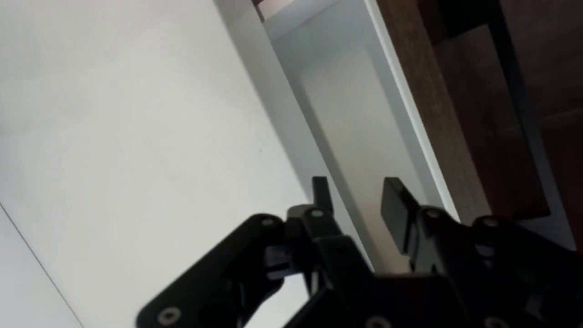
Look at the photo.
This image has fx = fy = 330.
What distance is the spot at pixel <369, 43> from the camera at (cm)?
32 centimetres
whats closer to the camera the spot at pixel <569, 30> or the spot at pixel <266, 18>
The spot at pixel <266, 18>
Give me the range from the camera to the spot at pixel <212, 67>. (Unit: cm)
21 centimetres
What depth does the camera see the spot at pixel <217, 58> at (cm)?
21 centimetres
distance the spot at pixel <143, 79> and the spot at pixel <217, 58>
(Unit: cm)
7 centimetres
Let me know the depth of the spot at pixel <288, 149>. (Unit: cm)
22 centimetres
